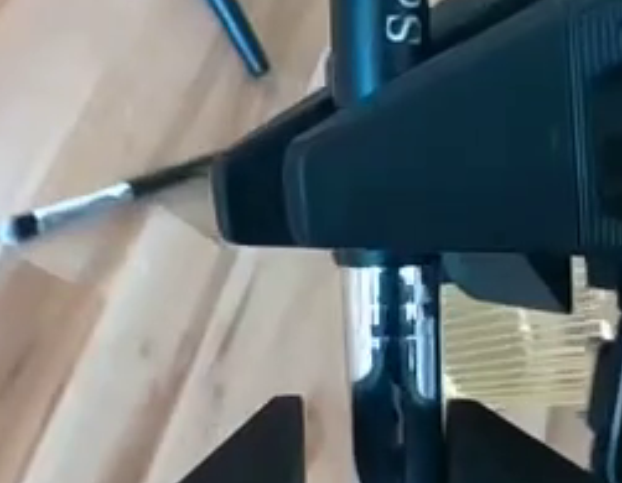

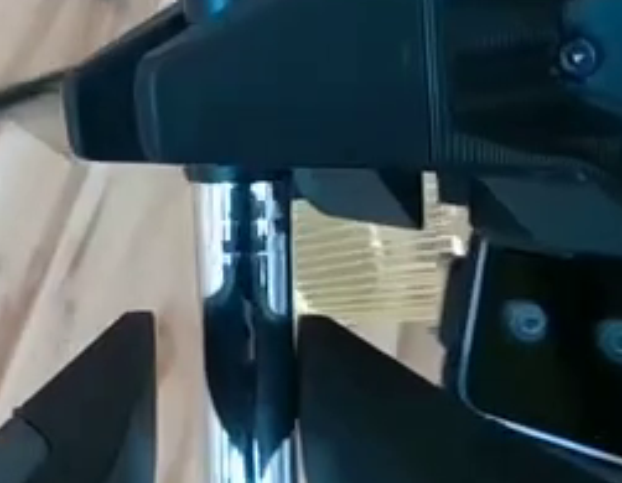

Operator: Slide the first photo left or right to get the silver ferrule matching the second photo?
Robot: left
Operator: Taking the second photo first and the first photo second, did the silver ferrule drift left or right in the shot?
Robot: right
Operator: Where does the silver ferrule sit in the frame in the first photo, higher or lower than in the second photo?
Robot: lower
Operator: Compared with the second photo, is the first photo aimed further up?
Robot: yes
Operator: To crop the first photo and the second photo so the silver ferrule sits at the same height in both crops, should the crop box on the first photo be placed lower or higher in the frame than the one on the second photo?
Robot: lower
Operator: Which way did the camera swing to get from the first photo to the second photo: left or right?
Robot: right
